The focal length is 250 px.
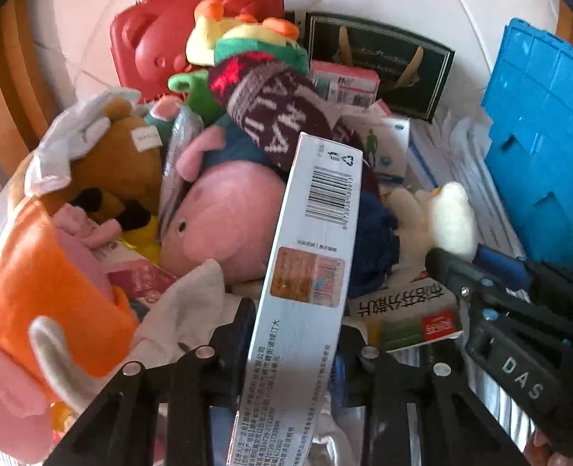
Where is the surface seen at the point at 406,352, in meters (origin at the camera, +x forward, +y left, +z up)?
(0.162, -0.096, -0.094)

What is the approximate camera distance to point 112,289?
11.7cm

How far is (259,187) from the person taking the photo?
6.14 inches

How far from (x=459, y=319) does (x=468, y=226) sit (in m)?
0.074

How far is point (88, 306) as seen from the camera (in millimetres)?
79

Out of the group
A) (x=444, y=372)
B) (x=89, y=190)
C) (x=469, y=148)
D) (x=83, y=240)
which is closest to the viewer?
(x=444, y=372)

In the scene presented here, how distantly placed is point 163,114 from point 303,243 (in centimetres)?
25.0

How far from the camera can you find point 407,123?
20.4 cm

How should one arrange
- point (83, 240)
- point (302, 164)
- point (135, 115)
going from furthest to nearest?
point (135, 115) > point (83, 240) > point (302, 164)

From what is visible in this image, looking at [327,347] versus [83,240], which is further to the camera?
[83,240]

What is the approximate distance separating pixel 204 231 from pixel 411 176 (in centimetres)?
22.2

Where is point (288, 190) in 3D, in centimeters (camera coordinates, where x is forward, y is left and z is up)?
(9.3, -0.1, 1.6)

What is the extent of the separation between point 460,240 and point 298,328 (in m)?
0.103

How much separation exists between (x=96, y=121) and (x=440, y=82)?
1.695 ft

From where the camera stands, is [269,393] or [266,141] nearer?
[269,393]

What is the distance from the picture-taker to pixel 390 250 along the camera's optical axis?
0.132 m

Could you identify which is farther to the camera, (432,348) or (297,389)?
(432,348)

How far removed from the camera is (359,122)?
0.738ft

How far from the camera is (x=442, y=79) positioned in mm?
321

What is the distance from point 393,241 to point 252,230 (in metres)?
0.084

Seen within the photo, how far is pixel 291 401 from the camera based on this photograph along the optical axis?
71mm

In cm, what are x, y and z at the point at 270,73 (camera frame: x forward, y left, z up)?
(15.5, 1.2, 11.9)

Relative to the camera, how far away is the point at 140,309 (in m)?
0.127
